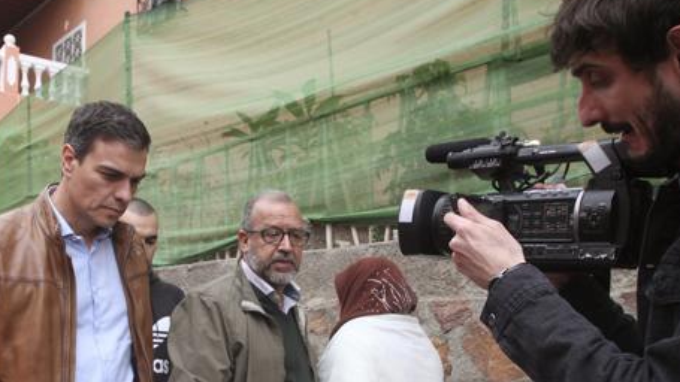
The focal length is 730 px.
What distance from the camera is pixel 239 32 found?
427 cm

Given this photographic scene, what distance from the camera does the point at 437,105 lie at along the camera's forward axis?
10.5 feet

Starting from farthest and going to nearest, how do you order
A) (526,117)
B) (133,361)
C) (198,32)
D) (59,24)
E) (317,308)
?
1. (59,24)
2. (198,32)
3. (317,308)
4. (526,117)
5. (133,361)

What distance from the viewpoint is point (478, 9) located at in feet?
10.2

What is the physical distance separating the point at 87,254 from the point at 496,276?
149 centimetres

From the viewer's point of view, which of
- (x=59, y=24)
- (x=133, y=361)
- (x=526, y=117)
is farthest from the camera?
(x=59, y=24)

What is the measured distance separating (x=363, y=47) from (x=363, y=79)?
17 cm

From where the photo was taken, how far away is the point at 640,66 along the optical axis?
3.55 ft

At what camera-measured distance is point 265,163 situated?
13.4 ft

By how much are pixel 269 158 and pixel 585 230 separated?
295cm

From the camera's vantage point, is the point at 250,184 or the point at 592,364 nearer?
the point at 592,364

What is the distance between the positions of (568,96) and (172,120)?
2761 millimetres

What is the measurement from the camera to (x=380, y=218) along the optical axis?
340 centimetres

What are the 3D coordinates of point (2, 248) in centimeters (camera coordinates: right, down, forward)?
(-95, 16, 205)

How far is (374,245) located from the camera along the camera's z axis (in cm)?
333

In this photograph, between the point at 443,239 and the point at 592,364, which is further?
the point at 443,239

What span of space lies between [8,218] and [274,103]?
2.05m

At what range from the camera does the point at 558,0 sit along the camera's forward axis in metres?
2.79

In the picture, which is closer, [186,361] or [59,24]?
[186,361]

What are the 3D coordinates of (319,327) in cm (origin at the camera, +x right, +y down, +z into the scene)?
(-11, 69, 366)

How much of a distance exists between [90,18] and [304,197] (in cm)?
847

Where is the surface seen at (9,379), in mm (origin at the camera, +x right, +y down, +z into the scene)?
(-899, 515, 1966)

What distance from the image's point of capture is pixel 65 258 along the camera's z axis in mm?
2135
